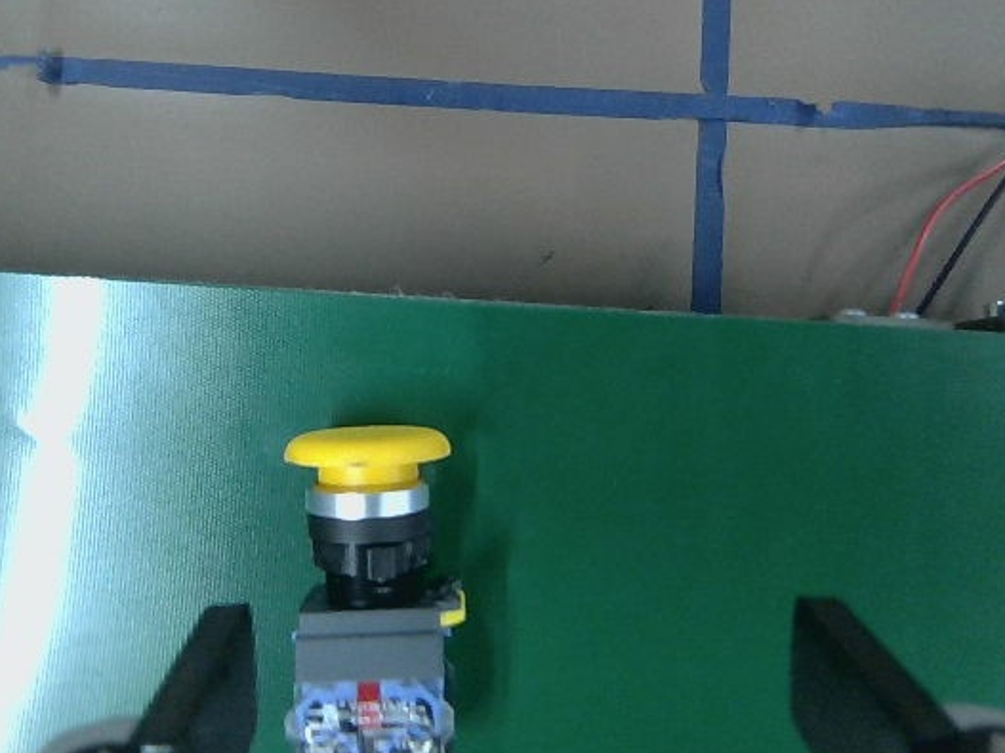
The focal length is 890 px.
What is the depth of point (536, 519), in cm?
22.6
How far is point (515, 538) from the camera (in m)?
0.23
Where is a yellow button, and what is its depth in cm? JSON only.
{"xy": [370, 452], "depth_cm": 20.9}
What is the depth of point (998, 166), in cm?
30.8
